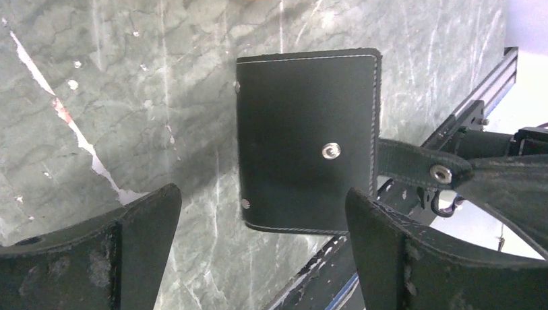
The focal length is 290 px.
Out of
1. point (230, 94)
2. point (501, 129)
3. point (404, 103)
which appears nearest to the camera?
point (230, 94)

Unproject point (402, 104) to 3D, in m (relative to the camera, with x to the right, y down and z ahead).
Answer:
(0.133, -0.052, 0.301)

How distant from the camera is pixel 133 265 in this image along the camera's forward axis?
0.10 m

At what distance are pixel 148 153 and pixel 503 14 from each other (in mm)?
568

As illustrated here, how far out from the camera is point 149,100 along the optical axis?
144 mm

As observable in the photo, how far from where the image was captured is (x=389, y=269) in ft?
0.30

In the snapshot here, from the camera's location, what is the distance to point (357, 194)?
0.13 meters

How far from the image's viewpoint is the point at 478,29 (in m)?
0.40

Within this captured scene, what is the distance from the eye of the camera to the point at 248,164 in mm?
166

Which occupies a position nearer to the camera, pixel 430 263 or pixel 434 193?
pixel 430 263

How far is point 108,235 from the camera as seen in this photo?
0.09 metres

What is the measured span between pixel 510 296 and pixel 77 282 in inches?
3.64

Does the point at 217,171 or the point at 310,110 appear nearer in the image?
the point at 310,110

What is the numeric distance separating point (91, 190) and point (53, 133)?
1.17 inches

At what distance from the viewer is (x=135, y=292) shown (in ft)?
0.33

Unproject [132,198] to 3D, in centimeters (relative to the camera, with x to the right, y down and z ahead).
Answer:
(-7.2, 2.2, 14.7)

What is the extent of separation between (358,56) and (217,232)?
131 mm

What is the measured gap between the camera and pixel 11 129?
0.372 ft

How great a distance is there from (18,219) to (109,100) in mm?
62

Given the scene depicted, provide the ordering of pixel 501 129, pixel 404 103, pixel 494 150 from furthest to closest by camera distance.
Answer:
pixel 501 129 → pixel 494 150 → pixel 404 103

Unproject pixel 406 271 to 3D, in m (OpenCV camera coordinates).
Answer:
(0.037, 0.032, 0.080)

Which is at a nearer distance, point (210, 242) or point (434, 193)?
point (210, 242)

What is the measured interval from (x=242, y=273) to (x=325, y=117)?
12.7 cm
